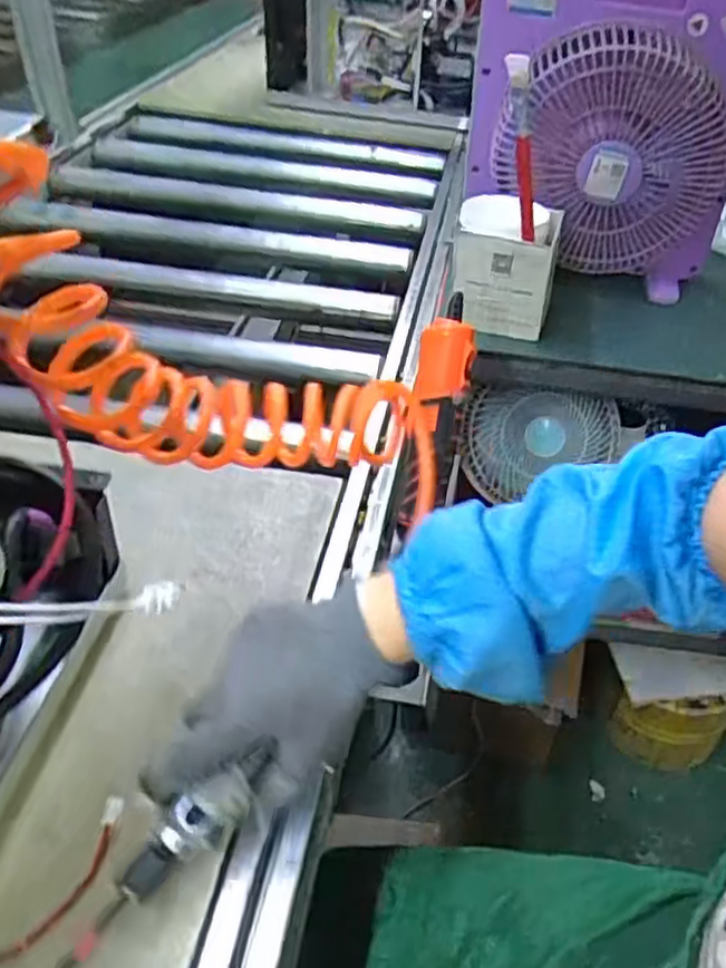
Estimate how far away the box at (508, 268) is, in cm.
87.8
